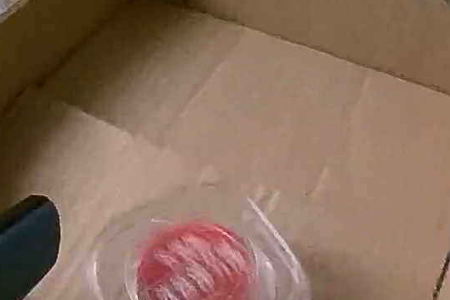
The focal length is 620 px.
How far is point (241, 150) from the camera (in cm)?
32.1
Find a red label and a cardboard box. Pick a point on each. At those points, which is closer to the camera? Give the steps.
Red label: at (195, 270), depth ≈ 22.2 cm
Cardboard box: at (177, 56), depth ≈ 37.5 cm
Compare the depths: 22.2 < 37.5
Answer: red label
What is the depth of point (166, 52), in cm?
37.7
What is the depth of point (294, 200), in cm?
29.9
